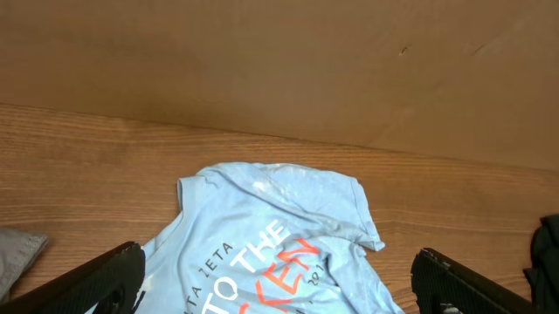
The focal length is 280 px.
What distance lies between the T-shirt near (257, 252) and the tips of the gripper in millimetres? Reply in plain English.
I'd put it at 331 millimeters.

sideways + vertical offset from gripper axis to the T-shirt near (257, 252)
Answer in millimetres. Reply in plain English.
You'd move 35 millimeters left and 230 millimeters down.

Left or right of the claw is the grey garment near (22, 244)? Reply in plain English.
The answer is left.

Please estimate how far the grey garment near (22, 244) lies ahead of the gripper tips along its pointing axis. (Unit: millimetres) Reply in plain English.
Approximately 141 millimeters.

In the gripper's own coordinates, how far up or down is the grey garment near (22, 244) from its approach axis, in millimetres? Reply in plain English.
It's 128 millimeters down in the gripper's frame.

